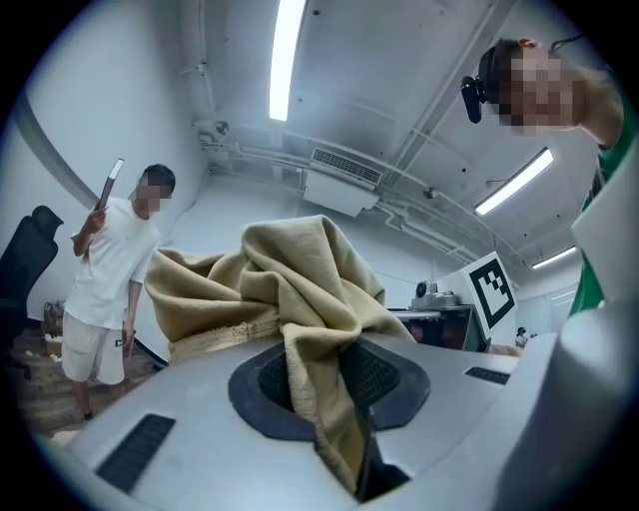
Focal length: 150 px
> how far away is the point at column 357, row 169 from the camera in this shot
I need it in meters. A rough figure will do.
1.6
> what depth is the point at column 402, row 287 at
I need it in meters. A rough figure will do.
2.2
> Range to the point at column 267, row 218 (meters)? A rough figure will do.
2.1
> Estimate how far from the lens the point at column 302, row 193 is. I need it in meters. A rough figure will do.
2.3
> Is the point at column 361, row 136 nearer to the point the photo was taken from than the point at column 306, row 211? Return a boolean.
true
> From the point at column 421, row 210, how far is the point at column 267, row 218 (meters)? A rough figure will do.
2.4
> i need the depth for the point at column 421, row 210
I need it in meters. A rough figure will do.
2.1
